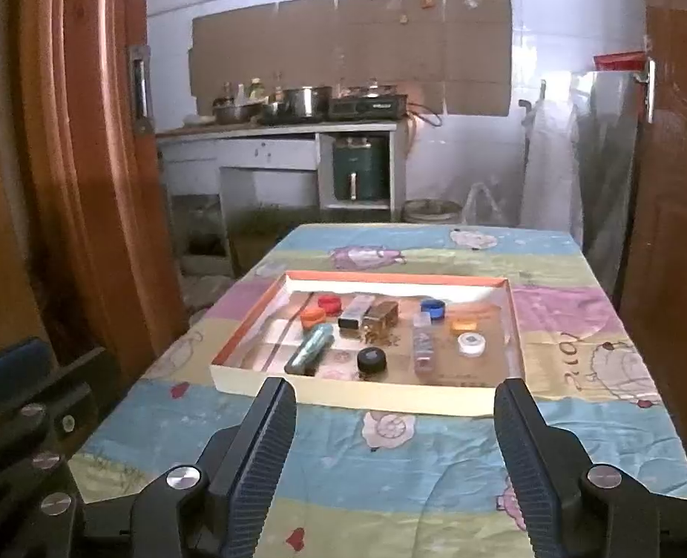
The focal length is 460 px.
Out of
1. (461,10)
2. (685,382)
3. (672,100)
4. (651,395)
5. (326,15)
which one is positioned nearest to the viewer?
(651,395)

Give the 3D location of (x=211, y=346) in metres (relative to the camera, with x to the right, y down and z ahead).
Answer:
(-0.156, 0.078, 0.520)

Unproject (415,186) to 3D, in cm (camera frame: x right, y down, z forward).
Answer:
(37.3, -48.2, 233.9)

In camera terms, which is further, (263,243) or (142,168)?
(263,243)

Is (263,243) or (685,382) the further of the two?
(263,243)

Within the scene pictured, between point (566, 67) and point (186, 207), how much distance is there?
2.07 m

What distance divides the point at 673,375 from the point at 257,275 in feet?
2.86

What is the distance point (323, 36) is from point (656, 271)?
1.98m

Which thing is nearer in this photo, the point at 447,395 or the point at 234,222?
the point at 447,395

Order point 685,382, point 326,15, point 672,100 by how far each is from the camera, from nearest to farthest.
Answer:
1. point 685,382
2. point 672,100
3. point 326,15

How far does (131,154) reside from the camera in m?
0.44

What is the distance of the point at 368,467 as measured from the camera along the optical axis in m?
0.34

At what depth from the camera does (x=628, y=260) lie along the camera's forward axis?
3.996 feet

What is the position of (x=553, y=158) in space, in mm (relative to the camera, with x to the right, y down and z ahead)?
(740, -431, 1467)

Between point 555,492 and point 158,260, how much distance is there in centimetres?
50.9

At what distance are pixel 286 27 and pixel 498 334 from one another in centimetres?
227.5

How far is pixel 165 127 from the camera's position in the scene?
2.60 meters

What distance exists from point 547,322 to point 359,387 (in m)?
0.26

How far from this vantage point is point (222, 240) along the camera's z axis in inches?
89.67

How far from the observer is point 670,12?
0.73 metres

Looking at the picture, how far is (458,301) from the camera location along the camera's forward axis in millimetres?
570

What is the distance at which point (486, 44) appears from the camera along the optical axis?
6.540ft

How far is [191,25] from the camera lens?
7.621 ft
